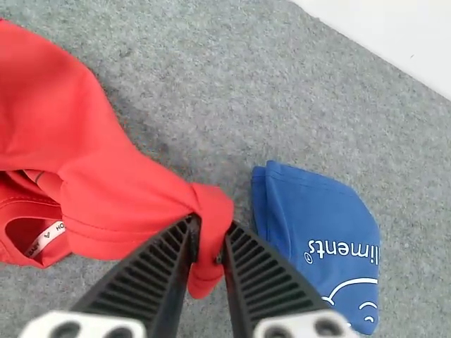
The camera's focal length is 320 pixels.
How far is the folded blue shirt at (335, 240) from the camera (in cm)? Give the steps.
True size ≈ 17.6 cm
Endpoints: (259, 166), (378, 283)
Size in the image = √((378 - 259)² + (283 - 166)²) = 167 px
Depth = focal length · true size / size in the image = 320 · 17.6 / 167 = 33.7 cm
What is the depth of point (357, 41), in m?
0.49
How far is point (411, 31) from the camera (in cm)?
46.0
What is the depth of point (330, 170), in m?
0.41
